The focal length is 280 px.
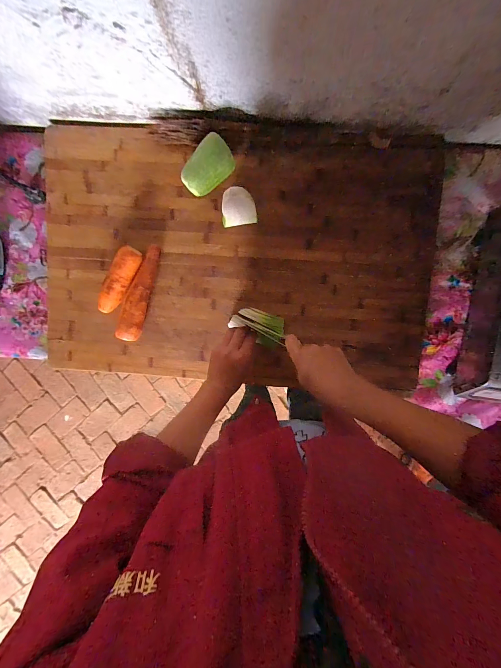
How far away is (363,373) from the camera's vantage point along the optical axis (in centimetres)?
57.3

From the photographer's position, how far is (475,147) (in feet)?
1.845

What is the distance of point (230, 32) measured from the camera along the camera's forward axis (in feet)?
1.168

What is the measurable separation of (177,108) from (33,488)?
191.3 cm

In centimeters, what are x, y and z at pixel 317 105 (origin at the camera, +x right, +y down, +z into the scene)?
(11.4, -38.8, 47.3)

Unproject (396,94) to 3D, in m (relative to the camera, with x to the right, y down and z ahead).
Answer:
(0.232, -0.381, 0.442)

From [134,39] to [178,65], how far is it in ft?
0.206

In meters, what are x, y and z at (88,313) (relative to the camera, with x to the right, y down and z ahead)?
(-0.353, -0.046, 0.607)

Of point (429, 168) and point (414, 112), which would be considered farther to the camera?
point (429, 168)

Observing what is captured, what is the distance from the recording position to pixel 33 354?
637 millimetres

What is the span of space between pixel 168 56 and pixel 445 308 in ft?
2.140

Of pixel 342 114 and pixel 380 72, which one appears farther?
pixel 342 114

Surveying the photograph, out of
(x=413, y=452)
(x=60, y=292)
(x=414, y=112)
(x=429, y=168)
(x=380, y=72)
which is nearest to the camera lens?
(x=413, y=452)

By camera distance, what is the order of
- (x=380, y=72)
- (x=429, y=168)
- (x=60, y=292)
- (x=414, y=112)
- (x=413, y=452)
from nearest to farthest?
1. (x=413, y=452)
2. (x=380, y=72)
3. (x=414, y=112)
4. (x=429, y=168)
5. (x=60, y=292)

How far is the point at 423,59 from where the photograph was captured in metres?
0.388

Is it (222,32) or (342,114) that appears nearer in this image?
(222,32)

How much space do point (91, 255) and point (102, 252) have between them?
2.6 centimetres

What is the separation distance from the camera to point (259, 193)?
55.1cm

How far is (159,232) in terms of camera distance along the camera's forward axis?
571mm

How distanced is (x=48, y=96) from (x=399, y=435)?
796 mm

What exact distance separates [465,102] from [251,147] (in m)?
0.358

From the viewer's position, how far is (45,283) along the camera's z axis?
62.0 centimetres

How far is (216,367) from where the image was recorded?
0.489 m
